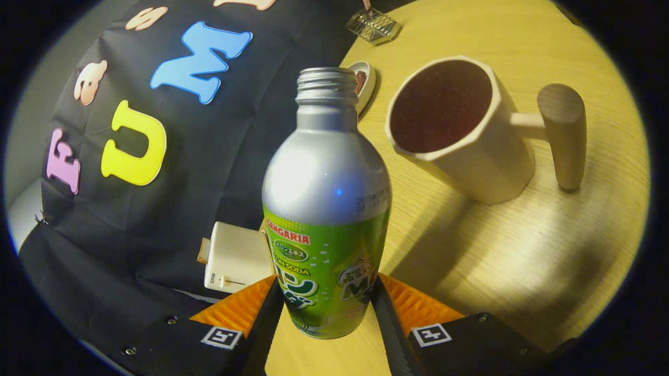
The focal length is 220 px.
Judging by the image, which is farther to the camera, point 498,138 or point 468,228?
point 468,228

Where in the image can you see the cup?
[463,132]

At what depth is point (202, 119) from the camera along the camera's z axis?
606 millimetres

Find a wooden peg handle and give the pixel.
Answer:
[563, 135]

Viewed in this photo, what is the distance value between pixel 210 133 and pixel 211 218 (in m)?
0.342

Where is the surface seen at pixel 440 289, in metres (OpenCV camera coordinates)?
(0.096, 0.105, 0.164)

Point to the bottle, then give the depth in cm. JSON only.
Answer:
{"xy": [327, 209], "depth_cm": 8.3}

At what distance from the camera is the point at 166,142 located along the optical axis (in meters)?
0.578

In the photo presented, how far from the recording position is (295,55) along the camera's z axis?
2.097 feet

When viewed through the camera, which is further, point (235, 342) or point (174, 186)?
point (174, 186)

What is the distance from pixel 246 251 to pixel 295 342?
0.794ft

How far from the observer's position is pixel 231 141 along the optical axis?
65.9 centimetres

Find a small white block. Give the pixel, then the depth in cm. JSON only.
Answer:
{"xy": [234, 255], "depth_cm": 40.0}

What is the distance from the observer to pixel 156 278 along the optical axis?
2.117 ft

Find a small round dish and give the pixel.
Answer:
(362, 83)

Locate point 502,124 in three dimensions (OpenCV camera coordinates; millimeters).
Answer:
(78, -34, 77)

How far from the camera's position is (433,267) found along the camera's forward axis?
0.593 ft

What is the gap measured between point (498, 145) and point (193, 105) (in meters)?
0.793

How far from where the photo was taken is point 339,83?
84mm

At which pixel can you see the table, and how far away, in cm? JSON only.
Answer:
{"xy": [498, 264], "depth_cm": 13.0}

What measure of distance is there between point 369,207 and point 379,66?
0.451 meters

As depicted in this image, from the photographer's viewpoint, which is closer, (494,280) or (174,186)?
(494,280)

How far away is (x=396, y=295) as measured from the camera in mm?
111
